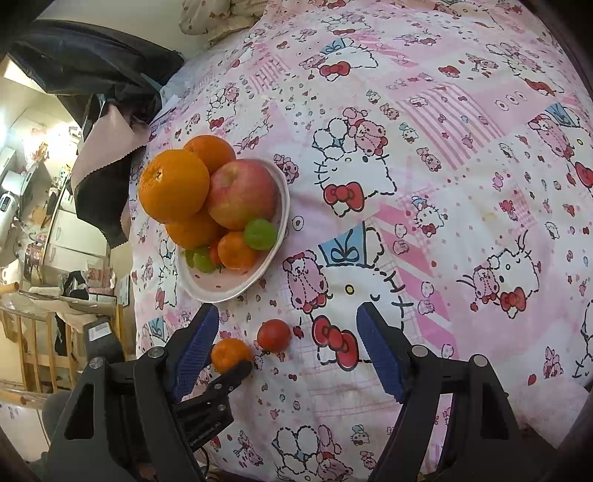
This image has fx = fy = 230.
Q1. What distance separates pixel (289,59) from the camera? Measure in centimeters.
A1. about 33.2 cm

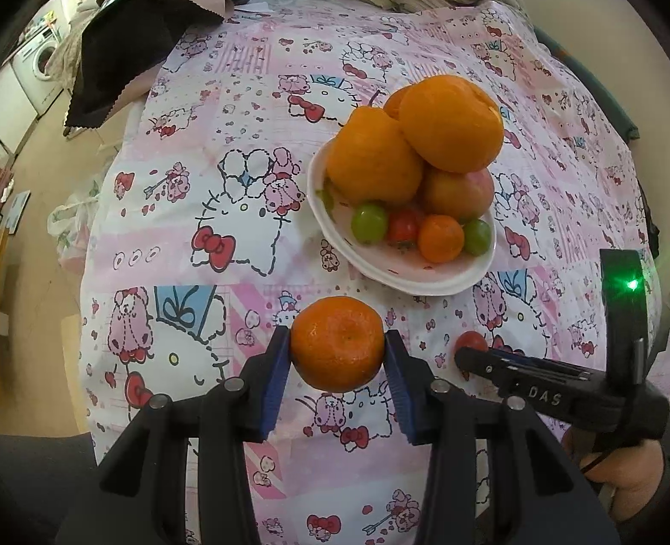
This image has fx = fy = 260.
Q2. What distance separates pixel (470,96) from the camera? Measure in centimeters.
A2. about 12.8 cm

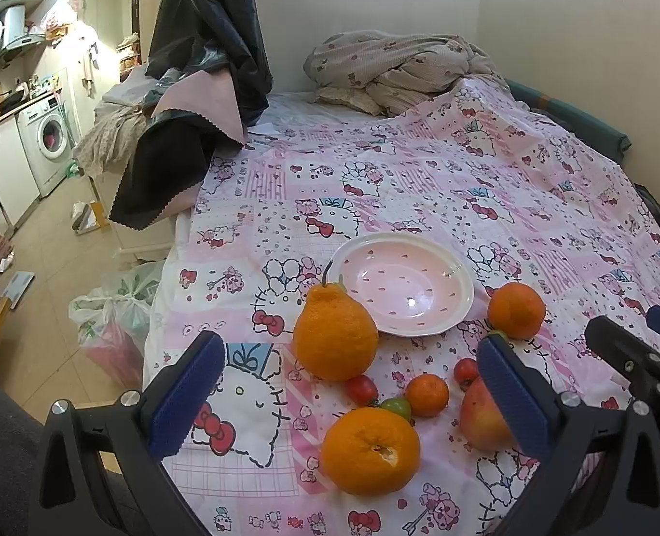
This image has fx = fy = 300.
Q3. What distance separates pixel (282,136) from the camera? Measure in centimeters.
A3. about 82.1 cm

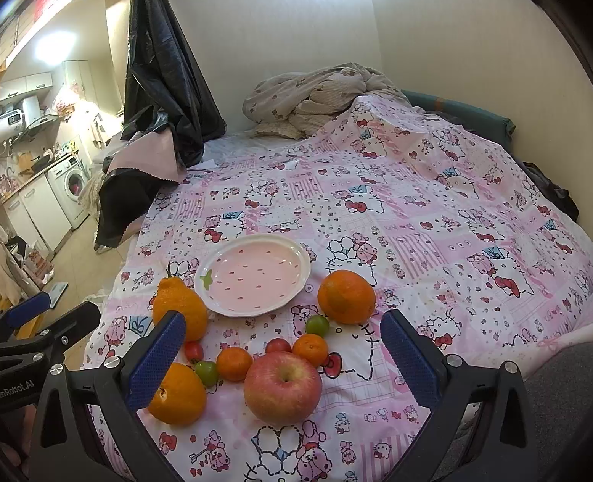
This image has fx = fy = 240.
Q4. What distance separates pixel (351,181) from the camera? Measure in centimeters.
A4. about 62.7 cm

